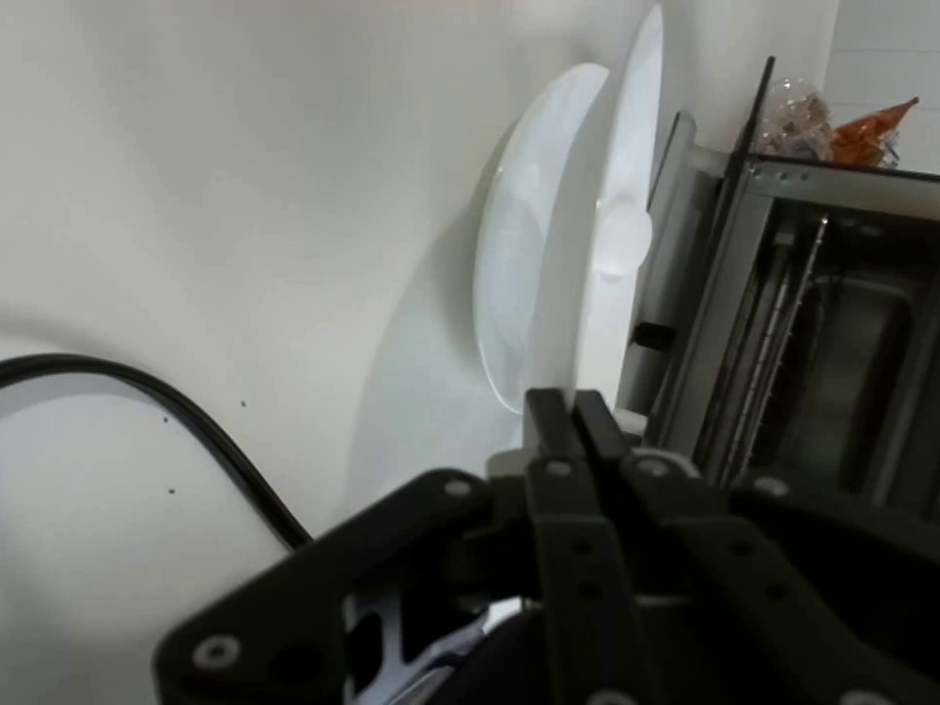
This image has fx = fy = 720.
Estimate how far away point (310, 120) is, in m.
0.220
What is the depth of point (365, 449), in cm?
28.6
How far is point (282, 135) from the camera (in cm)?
21.3
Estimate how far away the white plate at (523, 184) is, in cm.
30.8
